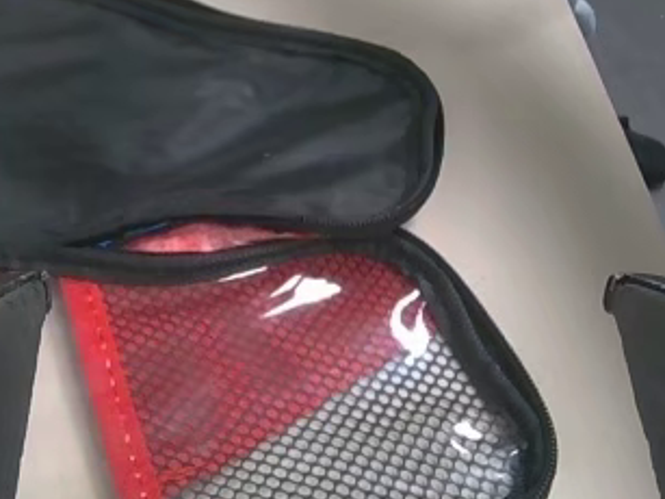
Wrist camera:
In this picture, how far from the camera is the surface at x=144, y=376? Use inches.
About 9.0 inches.
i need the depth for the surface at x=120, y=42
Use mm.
About 355 millimetres.
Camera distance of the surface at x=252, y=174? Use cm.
About 29.5 centimetres.
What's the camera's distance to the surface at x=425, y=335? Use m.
About 0.251 metres.
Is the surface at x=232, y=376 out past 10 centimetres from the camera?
Yes.
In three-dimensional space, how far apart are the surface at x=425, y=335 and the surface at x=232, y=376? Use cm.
About 5.8 centimetres.
